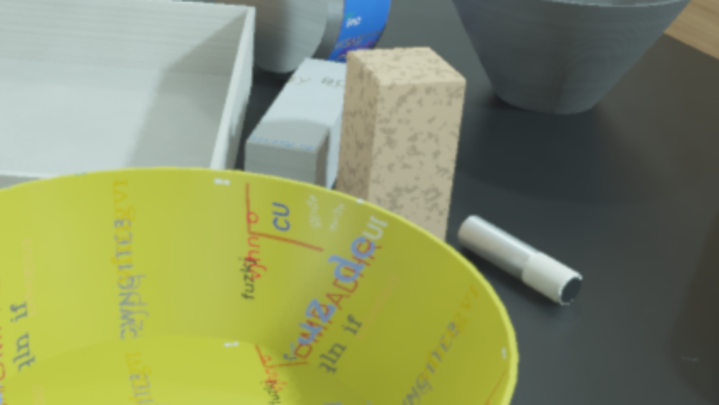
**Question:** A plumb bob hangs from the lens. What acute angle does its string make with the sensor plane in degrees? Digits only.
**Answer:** 27

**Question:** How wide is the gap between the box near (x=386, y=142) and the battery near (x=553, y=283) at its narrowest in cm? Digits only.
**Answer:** 0.9

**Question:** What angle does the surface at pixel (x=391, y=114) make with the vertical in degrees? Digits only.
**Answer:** 0

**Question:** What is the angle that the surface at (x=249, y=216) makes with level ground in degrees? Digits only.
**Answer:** 68

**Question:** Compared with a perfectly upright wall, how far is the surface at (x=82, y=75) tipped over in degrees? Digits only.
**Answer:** 90

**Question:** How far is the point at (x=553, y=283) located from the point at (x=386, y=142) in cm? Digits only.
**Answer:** 6.6

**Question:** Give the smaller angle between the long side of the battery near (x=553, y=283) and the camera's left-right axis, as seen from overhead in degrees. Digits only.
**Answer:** 50

